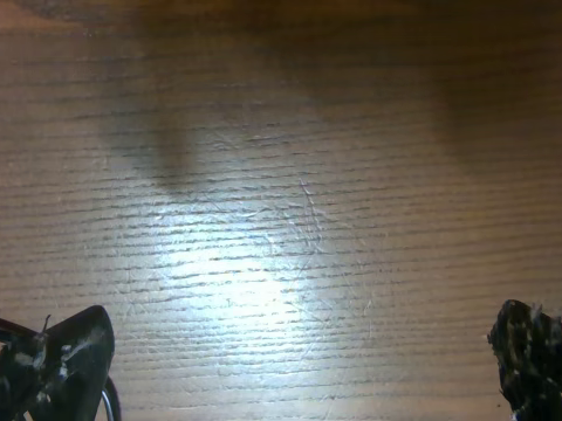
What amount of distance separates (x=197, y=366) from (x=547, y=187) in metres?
0.16

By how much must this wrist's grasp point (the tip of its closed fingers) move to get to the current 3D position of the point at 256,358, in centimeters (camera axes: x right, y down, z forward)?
(-1.4, 2.9, 6.9)

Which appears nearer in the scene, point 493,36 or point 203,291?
point 493,36

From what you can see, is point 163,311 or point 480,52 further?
point 163,311

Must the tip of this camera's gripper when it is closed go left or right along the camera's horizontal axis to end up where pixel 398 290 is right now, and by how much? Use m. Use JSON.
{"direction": "right", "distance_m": 0.045}

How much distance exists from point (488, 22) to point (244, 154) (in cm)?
8.9

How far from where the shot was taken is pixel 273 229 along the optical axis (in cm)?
14.1

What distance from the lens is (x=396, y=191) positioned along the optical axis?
0.14m

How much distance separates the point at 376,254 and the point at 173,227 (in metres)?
0.08

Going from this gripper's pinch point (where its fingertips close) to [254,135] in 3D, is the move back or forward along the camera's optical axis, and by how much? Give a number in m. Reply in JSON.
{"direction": "forward", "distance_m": 0.033}

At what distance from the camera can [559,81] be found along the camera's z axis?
0.12 metres

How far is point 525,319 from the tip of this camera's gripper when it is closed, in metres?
0.05

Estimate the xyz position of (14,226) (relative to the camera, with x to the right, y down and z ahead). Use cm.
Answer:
(-9.5, 0.6, 13.7)

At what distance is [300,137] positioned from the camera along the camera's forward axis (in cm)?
12.9

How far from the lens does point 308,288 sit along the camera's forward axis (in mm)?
152

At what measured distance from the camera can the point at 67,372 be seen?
79 millimetres

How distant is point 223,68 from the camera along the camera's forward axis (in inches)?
4.72

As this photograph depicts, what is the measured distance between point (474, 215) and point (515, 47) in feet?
0.20

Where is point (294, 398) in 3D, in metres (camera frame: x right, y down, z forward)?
(0.006, 0.086, 0.173)

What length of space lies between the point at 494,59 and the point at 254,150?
0.09 m

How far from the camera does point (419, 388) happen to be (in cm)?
17.4

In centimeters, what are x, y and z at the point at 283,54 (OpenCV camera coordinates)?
(0.1, -4.9, 11.9)

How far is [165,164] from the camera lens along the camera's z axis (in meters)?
0.13

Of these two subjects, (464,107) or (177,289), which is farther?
(177,289)

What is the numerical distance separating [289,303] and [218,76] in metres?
0.09
